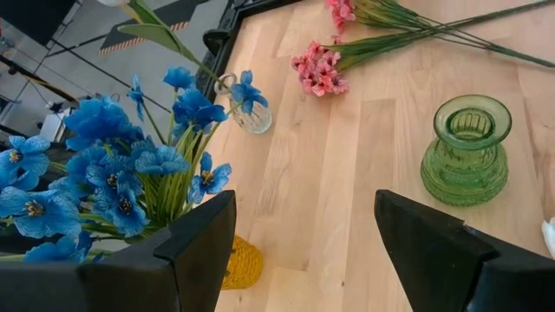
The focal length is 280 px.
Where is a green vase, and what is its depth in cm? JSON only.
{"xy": [463, 168], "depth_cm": 24.3}
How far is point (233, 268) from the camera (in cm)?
32.5
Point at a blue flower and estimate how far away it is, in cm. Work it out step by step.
Location: (209, 182)
Endpoints: (196, 176), (222, 187)
Size in the image = √((222 − 196)² + (187 − 176)²) = 28 px
Real size ≈ 1.7 cm
Distance from the camera = focal length × real size ÷ size in the image = 280 × 1.7 ÷ 28 = 17.0 cm
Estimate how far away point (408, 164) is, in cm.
35.2
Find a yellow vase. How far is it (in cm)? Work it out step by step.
Location: (244, 271)
Endpoints: (239, 288), (250, 245)
Size in the image = √((250 − 239)² + (288 − 245)²) = 44 px
Real size ≈ 5.5 cm
Distance from the camera = focal length × real size ÷ size in the image = 280 × 5.5 ÷ 44 = 35.0 cm
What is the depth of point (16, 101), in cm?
344.0
